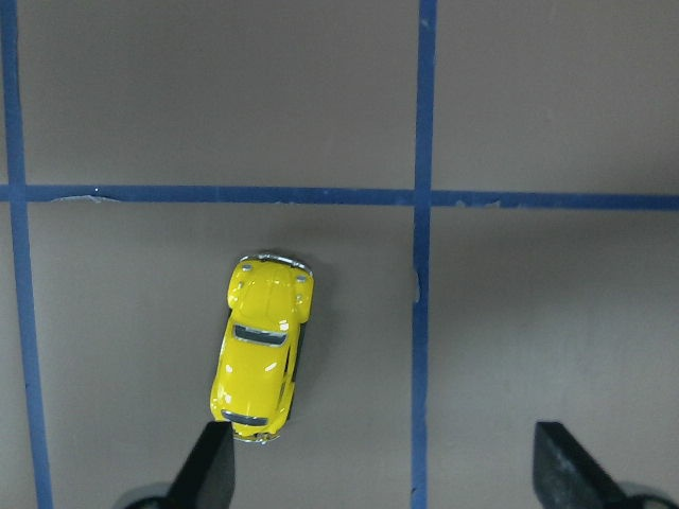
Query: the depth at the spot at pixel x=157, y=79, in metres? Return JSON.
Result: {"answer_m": 0.26}
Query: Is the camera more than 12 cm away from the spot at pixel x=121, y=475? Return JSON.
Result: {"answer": true}
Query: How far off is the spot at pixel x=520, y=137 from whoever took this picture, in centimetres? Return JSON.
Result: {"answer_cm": 27}
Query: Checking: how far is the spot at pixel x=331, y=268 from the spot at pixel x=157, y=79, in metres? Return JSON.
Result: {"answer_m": 0.14}
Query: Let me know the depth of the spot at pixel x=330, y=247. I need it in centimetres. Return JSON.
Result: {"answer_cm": 28}
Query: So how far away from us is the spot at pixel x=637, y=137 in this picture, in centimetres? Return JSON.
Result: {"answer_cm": 27}
